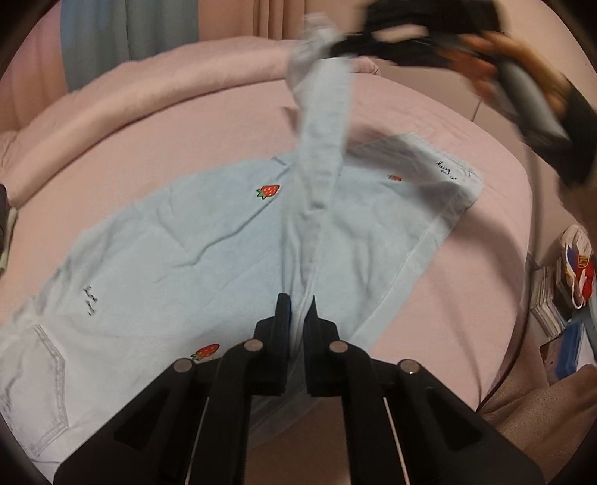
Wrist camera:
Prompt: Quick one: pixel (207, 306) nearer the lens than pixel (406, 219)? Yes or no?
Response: yes

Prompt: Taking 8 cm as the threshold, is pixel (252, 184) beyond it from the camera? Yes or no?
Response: yes

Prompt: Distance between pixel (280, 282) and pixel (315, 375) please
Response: 8.1 cm

